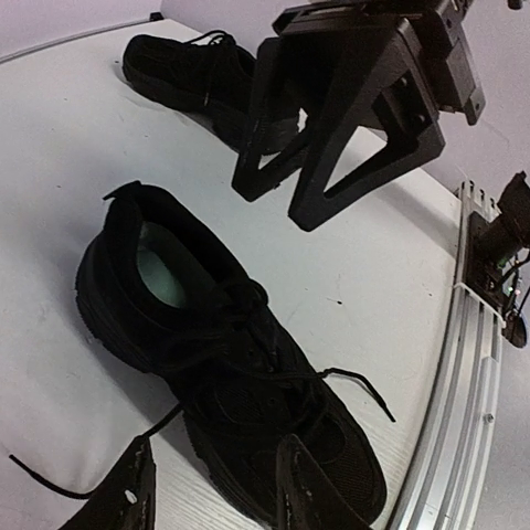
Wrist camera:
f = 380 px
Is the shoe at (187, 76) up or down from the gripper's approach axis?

up

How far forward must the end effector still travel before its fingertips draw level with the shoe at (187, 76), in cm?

42.7

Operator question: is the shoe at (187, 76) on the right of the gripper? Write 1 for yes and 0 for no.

0

